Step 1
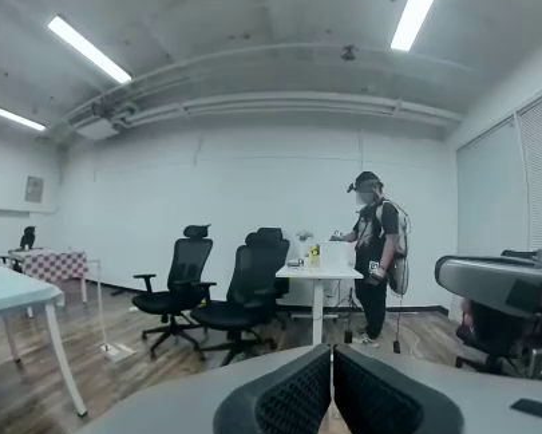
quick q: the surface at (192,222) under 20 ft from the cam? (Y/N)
Y.
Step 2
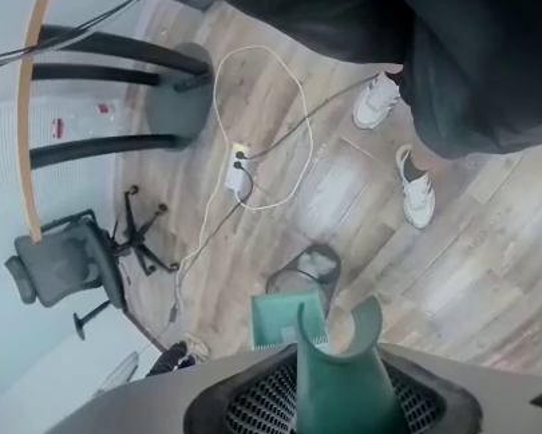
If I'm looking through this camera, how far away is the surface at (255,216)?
Relative to the camera, the surface at (255,216) sits at a depth of 3.1 ft.
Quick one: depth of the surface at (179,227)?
The depth at the surface at (179,227) is 4.1 ft.
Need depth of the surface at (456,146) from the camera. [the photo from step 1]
The estimated depth of the surface at (456,146) from the camera is 6.4 ft.
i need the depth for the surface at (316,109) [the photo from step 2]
The surface at (316,109) appears at a camera distance of 2.3 ft.
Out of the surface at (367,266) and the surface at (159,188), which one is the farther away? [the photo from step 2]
Comparing the surface at (159,188) and the surface at (367,266), the more distant object is the surface at (159,188).
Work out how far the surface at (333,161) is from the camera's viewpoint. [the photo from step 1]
From where the picture was taken, the surface at (333,161) is about 8.5 ft away.
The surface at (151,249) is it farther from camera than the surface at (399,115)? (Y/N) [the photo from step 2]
Y.
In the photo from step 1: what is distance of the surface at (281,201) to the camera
From the lens, the surface at (281,201) is about 8.8 ft away.
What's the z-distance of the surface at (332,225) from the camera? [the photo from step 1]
The depth of the surface at (332,225) is 8.2 ft.
